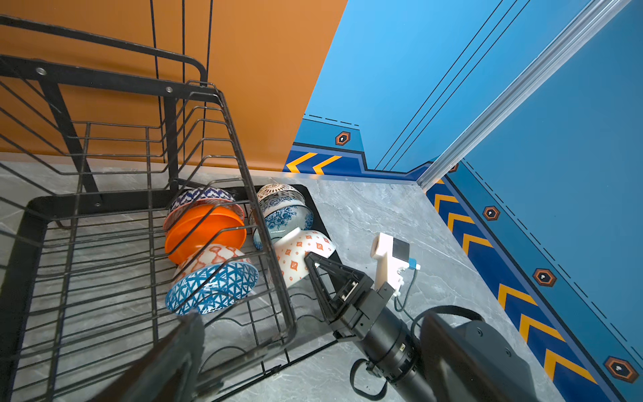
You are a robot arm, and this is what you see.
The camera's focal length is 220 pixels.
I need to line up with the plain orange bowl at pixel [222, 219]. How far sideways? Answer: 0.131 m left
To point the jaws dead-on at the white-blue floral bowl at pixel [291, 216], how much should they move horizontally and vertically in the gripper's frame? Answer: 0.040 m left, then 0.153 m down
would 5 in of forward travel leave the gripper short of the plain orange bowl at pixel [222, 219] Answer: yep
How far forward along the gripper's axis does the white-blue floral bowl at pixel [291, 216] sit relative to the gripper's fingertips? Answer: approx. 0.335 m
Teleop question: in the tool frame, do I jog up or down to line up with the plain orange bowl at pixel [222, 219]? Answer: down
